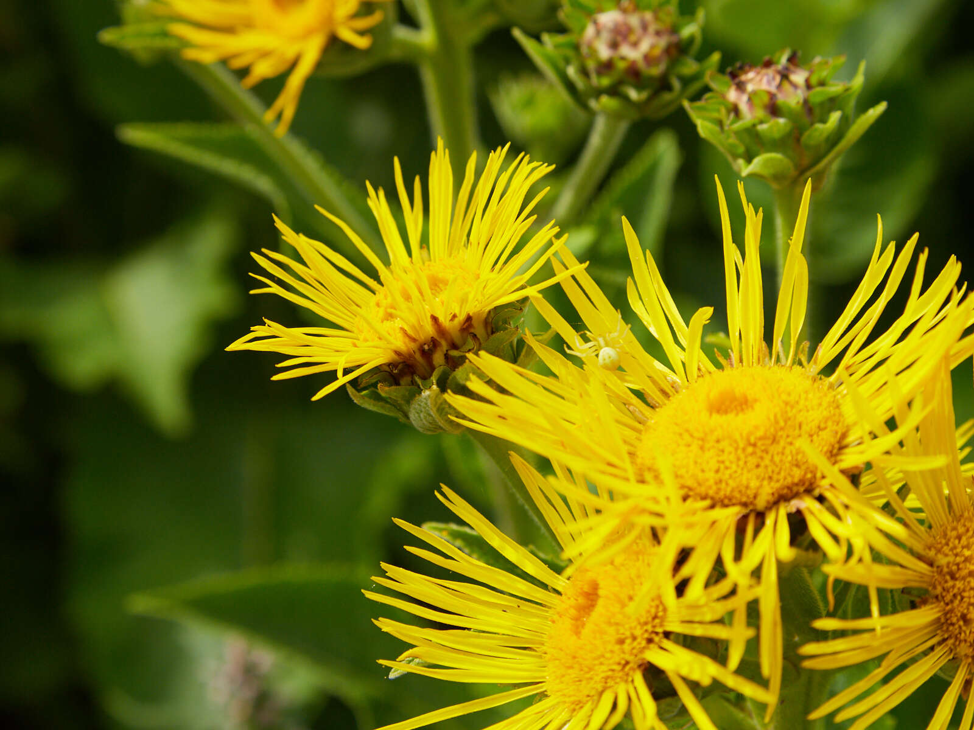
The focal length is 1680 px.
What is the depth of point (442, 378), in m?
0.229
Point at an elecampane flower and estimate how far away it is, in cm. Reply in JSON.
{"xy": [414, 277], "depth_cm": 23.2}
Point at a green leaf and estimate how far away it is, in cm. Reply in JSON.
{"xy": [285, 616], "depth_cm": 30.1}
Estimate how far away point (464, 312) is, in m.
0.230
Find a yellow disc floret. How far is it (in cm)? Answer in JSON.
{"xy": [746, 434], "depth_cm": 20.4}
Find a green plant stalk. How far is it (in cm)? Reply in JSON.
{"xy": [282, 150], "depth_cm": 30.3}
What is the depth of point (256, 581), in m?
0.299
